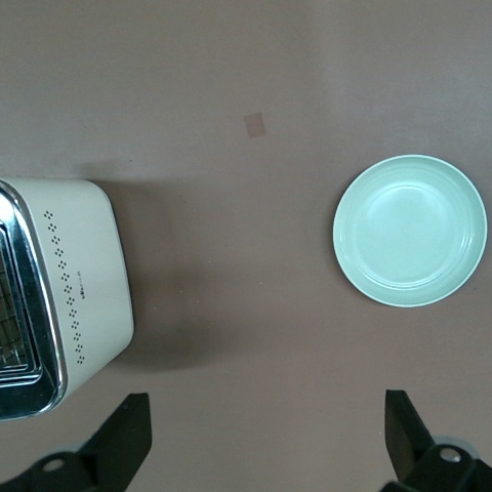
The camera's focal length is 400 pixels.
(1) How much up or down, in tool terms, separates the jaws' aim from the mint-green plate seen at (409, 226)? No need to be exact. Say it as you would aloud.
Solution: Up by six centimetres.
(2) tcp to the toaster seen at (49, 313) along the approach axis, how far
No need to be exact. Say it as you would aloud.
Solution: Twenty-two centimetres.
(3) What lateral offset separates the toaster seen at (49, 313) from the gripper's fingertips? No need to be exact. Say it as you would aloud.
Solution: Left by twenty-three centimetres.
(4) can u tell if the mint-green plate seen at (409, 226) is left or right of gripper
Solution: Right.
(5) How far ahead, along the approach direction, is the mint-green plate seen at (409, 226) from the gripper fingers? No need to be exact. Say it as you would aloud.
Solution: Thirty-eight centimetres.
